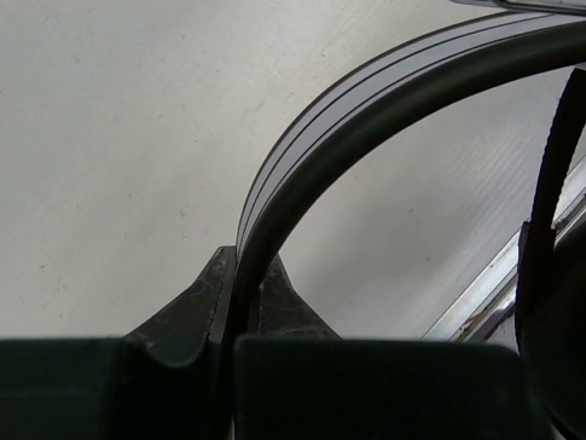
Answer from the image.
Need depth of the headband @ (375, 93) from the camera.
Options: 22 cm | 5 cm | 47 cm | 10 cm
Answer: 10 cm
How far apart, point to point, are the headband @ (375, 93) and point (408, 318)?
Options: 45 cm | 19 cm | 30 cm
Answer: 30 cm
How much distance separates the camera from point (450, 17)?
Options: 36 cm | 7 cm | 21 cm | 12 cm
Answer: 36 cm
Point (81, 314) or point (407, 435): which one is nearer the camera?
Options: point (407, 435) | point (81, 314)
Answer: point (407, 435)
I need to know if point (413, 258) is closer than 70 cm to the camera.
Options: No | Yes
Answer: Yes
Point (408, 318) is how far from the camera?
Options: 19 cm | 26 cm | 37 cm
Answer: 37 cm
